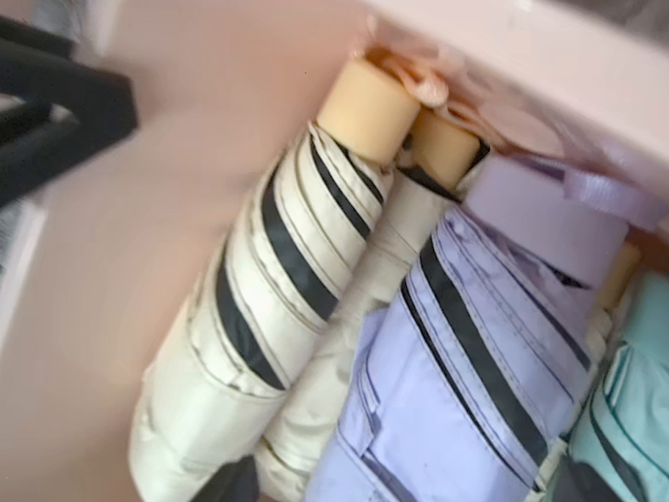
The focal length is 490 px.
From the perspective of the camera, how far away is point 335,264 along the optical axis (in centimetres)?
15.3

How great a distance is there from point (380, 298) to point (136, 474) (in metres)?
0.10

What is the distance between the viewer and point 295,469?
0.20 meters

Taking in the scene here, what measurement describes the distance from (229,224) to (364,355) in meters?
0.07

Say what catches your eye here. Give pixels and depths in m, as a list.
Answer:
- striped cream umbrella (266,291): 0.156 m
- lavender umbrella (457,322): 0.136 m

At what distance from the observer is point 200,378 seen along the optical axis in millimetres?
168

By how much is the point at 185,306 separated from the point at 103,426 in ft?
0.23

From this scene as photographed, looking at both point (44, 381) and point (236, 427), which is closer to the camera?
point (236, 427)

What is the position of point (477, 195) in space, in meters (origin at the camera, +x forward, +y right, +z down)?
(0.144, 0.044, -0.016)

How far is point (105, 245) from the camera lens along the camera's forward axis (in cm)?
17.5

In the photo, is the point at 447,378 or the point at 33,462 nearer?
the point at 447,378

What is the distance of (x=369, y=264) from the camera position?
7.11 inches

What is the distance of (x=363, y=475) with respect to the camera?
15.4 cm

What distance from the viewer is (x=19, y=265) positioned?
6.53 inches

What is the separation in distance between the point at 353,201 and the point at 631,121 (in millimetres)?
92

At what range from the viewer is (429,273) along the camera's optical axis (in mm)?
145

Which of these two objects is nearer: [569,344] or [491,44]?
[491,44]

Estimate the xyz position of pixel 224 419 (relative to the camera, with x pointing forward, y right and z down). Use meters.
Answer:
(0.171, -0.034, 0.049)
